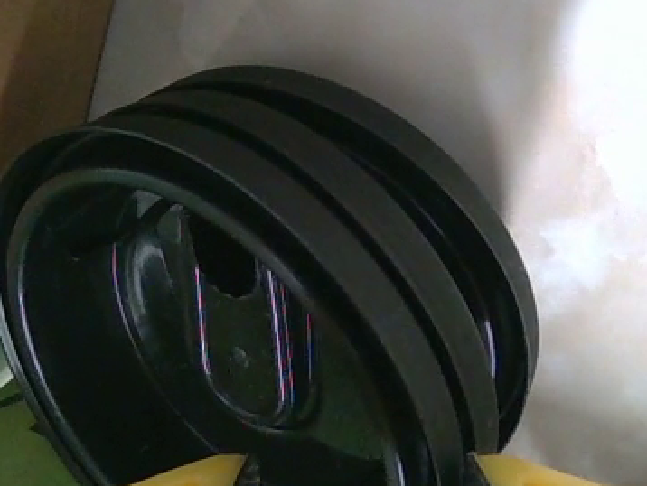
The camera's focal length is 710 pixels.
[request] Range to the black lids at (268, 322)?
[reply] The black lids at (268, 322) has a depth from the camera of 126 millimeters.
[request] Range to the spot at pixel (501, 255)?
[reply] The spot at pixel (501, 255) has a depth from the camera of 109 millimeters.
[request] Range to the spot at pixel (353, 362)?
[reply] The spot at pixel (353, 362) has a depth from the camera of 89 millimeters.
